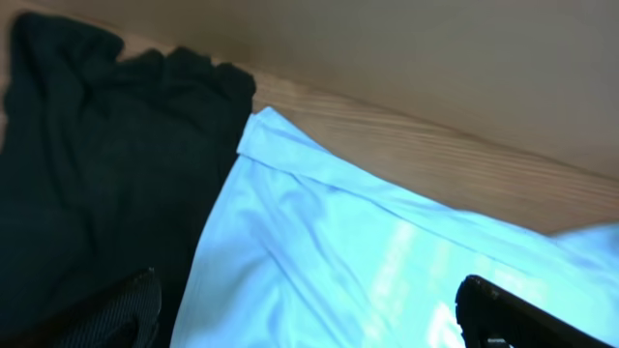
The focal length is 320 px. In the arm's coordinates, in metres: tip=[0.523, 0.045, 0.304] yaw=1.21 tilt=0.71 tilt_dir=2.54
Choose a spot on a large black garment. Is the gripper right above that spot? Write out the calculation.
Large black garment: pixel (119, 155)
Spot straight below the gripper: (258, 257)
Error right in the image: about -0.168 m
Error up in the image: about 0.115 m
Image right, in the arm's axes = (cos(yaw), sin(yaw)) = (cos(1.21), sin(1.21)) = (0.353, 0.936)
Image up, in the arm's axes = (-sin(yaw), cos(yaw)) = (-0.936, 0.353)
Move = error right * image right + error up * image up = -0.168 * (0.353, 0.936) + 0.115 * (-0.936, 0.353) = (-0.167, -0.117) m
New position = tip + move = (0.523, 0.045) + (-0.167, -0.117) = (0.356, -0.072) m
Distance to move = sqrt((-0.167)^2 + (-0.117)^2) = 0.204 m
Lined up (within 0.02 m)? 0.204 >= 0.02, so no
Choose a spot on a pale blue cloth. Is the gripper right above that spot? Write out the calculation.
Pale blue cloth: pixel (336, 257)
Spot straight below the gripper: (258, 257)
Error right in the image: about 0.100 m
Error up in the image: about 0.001 m
Image right, in the arm's axes = (cos(yaw), sin(yaw)) = (cos(1.21), sin(1.21)) = (0.353, 0.936)
Image up, in the arm's axes = (-sin(yaw), cos(yaw)) = (-0.936, 0.353)
Move = error right * image right + error up * image up = 0.100 * (0.353, 0.936) + 0.001 * (-0.936, 0.353) = (0.034, 0.094) m
New position = tip + move = (0.523, 0.045) + (0.034, 0.094) = (0.557, 0.139) m
Distance to move = sqrt(0.034^2 + 0.094^2) = 0.100 m
Lined up (within 0.02 m)? 0.100 >= 0.02, so no
